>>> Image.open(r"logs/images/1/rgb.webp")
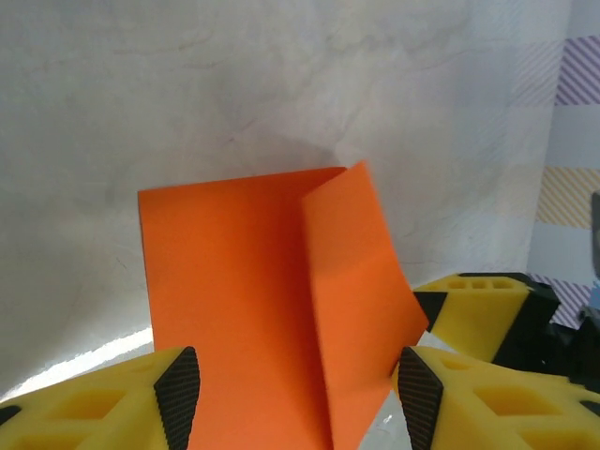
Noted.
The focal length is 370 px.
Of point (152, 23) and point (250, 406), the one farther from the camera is point (250, 406).
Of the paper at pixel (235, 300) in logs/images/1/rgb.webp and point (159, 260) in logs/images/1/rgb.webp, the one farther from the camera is the paper at pixel (235, 300) in logs/images/1/rgb.webp.
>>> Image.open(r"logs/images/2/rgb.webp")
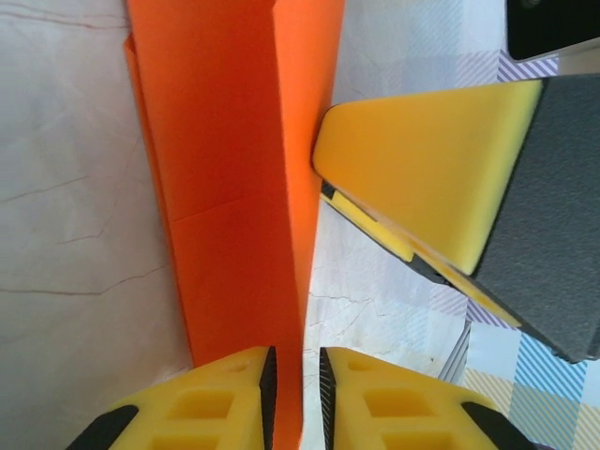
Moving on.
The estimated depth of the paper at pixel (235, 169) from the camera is 72 mm.
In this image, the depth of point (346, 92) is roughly 152 mm.
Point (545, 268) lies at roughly 67 mm from the camera.
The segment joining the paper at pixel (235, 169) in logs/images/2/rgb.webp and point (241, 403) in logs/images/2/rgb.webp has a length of 43 mm.
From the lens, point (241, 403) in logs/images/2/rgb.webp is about 63 mm away.
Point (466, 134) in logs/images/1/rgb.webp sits 272 mm from the camera.
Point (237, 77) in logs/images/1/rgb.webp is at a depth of 121 mm.
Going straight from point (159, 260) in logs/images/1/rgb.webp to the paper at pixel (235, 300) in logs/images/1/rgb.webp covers 36 mm.
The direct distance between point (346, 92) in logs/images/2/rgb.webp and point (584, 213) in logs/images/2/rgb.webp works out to 106 mm.
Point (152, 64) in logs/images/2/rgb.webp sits 71 mm from the camera.
